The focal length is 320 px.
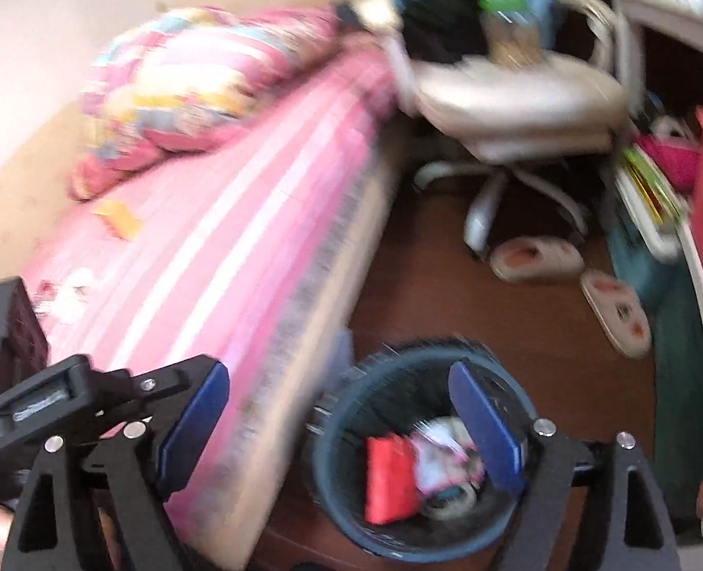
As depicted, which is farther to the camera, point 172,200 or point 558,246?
point 558,246

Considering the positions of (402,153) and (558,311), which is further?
(402,153)

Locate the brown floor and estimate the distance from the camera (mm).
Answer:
[519,320], 691 mm

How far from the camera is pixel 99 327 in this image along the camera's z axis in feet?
1.081

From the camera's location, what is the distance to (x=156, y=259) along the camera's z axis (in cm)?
39.0

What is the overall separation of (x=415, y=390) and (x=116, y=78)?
0.996 meters

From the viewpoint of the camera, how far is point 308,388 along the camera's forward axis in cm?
53.1

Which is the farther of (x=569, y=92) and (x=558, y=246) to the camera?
(x=558, y=246)

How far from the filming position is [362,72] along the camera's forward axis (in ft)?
2.489

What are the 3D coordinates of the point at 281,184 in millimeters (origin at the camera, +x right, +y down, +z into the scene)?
(-115, -169, 505)

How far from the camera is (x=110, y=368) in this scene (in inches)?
11.51

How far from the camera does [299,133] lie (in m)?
0.568

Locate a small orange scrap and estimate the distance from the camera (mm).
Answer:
(117, 219), 451 mm

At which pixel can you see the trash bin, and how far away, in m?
(420,466), 0.405 m

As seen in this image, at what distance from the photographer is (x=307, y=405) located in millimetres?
527

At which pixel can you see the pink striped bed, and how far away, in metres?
(214,279), 0.396 metres

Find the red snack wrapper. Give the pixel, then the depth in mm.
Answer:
(390, 477), 374 mm

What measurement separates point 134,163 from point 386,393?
91.3 centimetres

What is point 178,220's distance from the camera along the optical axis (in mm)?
443

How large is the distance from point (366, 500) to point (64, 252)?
0.991m

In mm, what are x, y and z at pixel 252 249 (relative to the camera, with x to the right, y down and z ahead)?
(-140, -51, 439)

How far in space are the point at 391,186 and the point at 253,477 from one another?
780 mm
